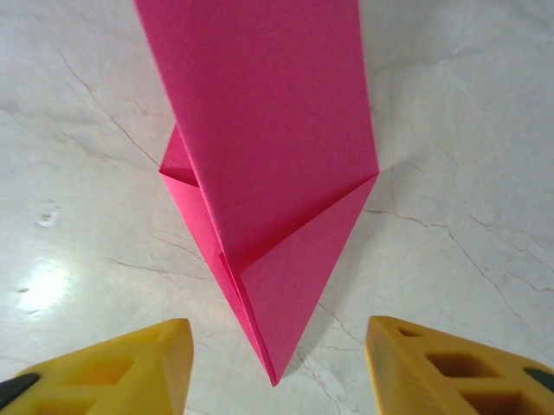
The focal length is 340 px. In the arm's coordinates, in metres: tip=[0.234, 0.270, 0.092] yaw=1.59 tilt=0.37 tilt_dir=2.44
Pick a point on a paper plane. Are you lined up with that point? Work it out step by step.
Paper plane: pixel (269, 173)
Spot straight below the gripper: (248, 275)
Error right in the picture ~ 0.010 m
Error up in the picture ~ 0.041 m
Picture right, in the arm's axes = (cos(yaw), sin(yaw)) = (cos(1.59), sin(1.59)) = (-0.019, 1.000)
Picture up, in the arm's axes = (-sin(yaw), cos(yaw)) = (-1.000, -0.019)
Move = error right * picture right + error up * picture up = 0.010 * (-0.019, 1.000) + 0.041 * (-1.000, -0.019) = (-0.041, 0.009) m
Target = tip + move = (0.234, 0.270) + (-0.041, 0.009) = (0.193, 0.279) m
Distance to move = sqrt((-0.041)**2 + 0.009**2) = 0.042 m
Lined up (within 0.02 m)? 0.042 >= 0.02, so no
